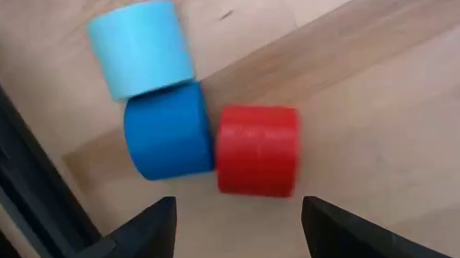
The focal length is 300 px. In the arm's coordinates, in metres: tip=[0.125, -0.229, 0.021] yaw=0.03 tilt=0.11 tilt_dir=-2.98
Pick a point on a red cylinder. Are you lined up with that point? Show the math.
Red cylinder: pixel (258, 138)
Going straight down, the gripper lands at: (237, 198)
Offset right in the picture ≈ 0.007 m
Offset up in the picture ≈ 0.026 m
Picture right, in the arm's axes = (cos(yaw), sin(yaw)) = (cos(0.03), sin(0.03)) = (1.000, 0.030)
Picture up, in the arm's axes = (-sin(yaw), cos(yaw)) = (-0.030, 1.000)
Move = offset right × picture right + offset up × picture up = 0.007 × (1.000, 0.030) + 0.026 × (-0.030, 1.000) = (0.006, 0.026) m
Target = tip + move = (0.125, -0.229) + (0.006, 0.026) = (0.131, -0.203) m
Length of the move = √(0.006² + 0.026²) = 0.027 m
Lined up (within 0.02 m)? 0.027 ≥ 0.02, so no
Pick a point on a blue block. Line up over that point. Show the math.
Blue block: pixel (169, 141)
Going straight down, the gripper lands at: (237, 198)
Offset right in the picture ≈ -0.026 m
Offset up in the picture ≈ 0.024 m
Picture right, in the arm's axes = (cos(yaw), sin(yaw)) = (cos(0.03), sin(0.03)) = (1.000, 0.030)
Picture up, in the arm's axes = (-sin(yaw), cos(yaw)) = (-0.030, 1.000)
Move = offset right × picture right + offset up × picture up = -0.026 × (1.000, 0.030) + 0.024 × (-0.030, 1.000) = (-0.027, 0.023) m
Target = tip + move = (0.125, -0.229) + (-0.027, 0.023) = (0.098, -0.206) m
Length of the move = √((-0.027)² + 0.023²) = 0.035 m
Lined up already (within 0.02 m)? 0.035 ≥ 0.02, so no
